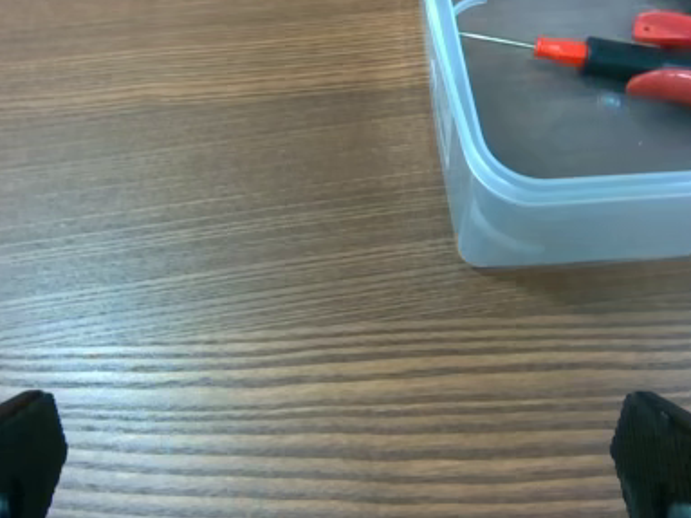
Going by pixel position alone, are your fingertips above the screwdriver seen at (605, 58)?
No.
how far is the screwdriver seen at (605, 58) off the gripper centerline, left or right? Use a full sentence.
To be in line with the screwdriver seen at (605, 58), the fingertips should slide 12.2cm right.
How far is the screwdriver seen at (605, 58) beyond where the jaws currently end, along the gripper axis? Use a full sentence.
The remaining forward travel before the fingers are even with the screwdriver seen at (605, 58) is 20.5cm.
